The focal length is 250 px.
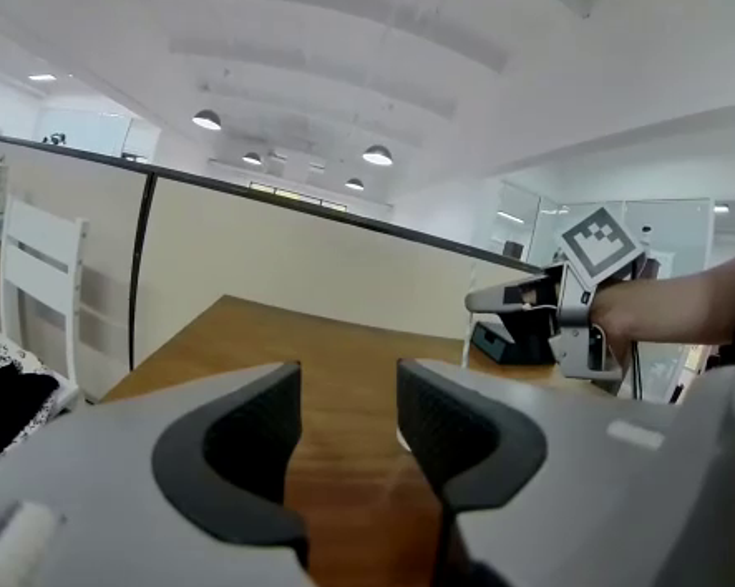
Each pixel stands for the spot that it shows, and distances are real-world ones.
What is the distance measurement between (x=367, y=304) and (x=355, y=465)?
18.20 inches

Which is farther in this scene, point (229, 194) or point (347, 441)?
point (229, 194)

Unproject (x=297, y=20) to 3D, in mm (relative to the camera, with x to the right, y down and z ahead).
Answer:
(-924, -3517, 2010)

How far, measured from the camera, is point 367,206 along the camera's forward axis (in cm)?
643.9

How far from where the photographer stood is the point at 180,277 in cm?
57.7

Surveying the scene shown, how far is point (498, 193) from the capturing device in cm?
344.7

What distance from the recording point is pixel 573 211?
3.500 metres

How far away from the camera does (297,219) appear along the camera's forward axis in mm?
599

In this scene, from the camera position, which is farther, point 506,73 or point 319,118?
point 319,118

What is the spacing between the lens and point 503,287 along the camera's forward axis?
0.253 meters

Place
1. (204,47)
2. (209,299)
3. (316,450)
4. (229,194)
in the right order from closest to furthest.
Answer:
(316,450), (229,194), (209,299), (204,47)

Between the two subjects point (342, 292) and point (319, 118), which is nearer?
point (342, 292)

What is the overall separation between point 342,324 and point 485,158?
11.676 ft

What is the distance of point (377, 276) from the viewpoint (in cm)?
68.0

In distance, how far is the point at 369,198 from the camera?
639.2 cm

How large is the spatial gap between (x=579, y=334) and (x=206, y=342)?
507 millimetres

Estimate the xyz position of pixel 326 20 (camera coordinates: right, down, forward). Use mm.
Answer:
(-528, -3443, 2010)

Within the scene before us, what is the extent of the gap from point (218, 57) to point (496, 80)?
4.557 metres

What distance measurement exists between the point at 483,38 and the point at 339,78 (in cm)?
232.2

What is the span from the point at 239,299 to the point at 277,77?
464.5 cm

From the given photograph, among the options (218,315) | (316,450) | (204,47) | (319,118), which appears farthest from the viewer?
(319,118)

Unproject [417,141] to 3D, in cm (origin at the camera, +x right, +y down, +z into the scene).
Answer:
(109.5, -319.9, 463.6)

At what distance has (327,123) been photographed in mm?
4505
